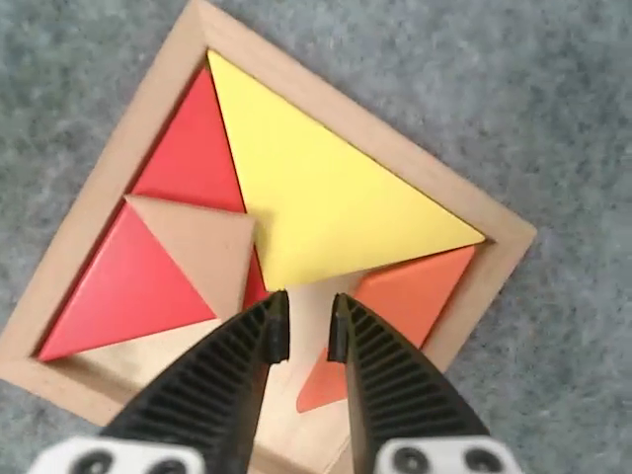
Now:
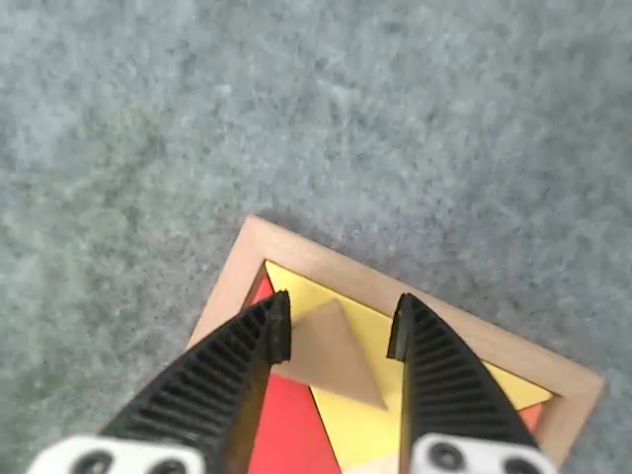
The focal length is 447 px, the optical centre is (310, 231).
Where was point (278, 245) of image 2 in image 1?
[224, 32]
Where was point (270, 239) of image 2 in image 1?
[215, 26]
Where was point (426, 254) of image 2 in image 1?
[380, 80]
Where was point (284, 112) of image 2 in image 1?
out of view
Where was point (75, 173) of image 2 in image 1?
out of view
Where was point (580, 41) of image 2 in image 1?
out of view
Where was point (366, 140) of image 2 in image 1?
out of view
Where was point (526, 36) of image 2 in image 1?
out of view
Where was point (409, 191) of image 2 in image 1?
[372, 7]
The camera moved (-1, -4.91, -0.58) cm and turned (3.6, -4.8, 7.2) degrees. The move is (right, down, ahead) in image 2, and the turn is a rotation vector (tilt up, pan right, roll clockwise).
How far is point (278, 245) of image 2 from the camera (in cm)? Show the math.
Same point in image 1: (224, 32)
Lens distortion: small
Without the rotation = (224, 32) rotated by (-3.6, 4.8, -7.2) degrees = (242, 77)
Disparity in y = 77 - 245 = -168 px
Pixels from centre = 77 - 231 = -154 px
Depth = (focal length * move down - pixels from centre * move ahead) / disparity = (447 * (-4.91) - (-154) * (-0.58)) / (-168) = (-2194.77 - 89.32) / (-168) = -2284.09 / (-168) = 13.6 cm
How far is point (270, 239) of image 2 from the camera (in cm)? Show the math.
Same point in image 1: (215, 26)
Lens distortion: small
Without the rotation = (215, 26) rotated by (-3.6, 4.8, -7.2) degrees = (233, 73)
Disparity in y = 73 - 239 = -166 px
Pixels from centre = 73 - 231 = -158 px
Depth = (focal length * move down - pixels from centre * move ahead) / disparity = (447 * (-4.91) - (-158) * (-0.58)) / (-166) = (-2194.77 - 91.64) / (-166) = -2286.41 / (-166) = 13.8 cm
